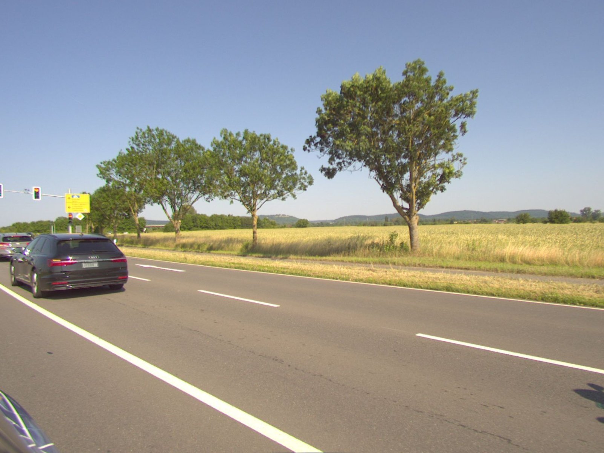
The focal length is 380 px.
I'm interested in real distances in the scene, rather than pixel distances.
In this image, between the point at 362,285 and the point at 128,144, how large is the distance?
36.0m

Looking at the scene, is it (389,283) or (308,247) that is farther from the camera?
(308,247)

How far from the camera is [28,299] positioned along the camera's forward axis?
858 cm

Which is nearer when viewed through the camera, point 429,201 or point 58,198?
point 429,201

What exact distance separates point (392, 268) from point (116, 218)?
6055 centimetres

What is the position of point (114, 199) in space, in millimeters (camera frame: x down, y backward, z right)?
(-3743, -54419, -26575)

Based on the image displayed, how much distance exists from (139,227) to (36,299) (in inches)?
1839

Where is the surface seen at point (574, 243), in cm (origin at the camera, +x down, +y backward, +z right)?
(74, -1682, 1245)

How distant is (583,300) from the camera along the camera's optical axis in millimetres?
7533

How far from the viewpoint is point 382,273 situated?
1379 centimetres

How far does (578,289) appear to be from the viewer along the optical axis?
9.07 m

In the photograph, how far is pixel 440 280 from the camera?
1159 cm

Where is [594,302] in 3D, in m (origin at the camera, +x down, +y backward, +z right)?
(1.48, -7.42, 5.90)

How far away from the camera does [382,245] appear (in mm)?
22861

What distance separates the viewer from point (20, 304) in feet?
26.2

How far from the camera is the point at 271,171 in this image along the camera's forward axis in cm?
2918

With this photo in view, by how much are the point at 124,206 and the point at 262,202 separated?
40.1 meters

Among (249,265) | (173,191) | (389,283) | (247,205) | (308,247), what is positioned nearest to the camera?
(389,283)

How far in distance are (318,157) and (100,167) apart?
137 ft

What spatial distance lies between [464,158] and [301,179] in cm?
1358

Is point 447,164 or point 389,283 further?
point 447,164

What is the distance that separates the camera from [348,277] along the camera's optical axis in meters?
11.8

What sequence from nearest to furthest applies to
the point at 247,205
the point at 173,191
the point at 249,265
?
the point at 249,265 < the point at 247,205 < the point at 173,191
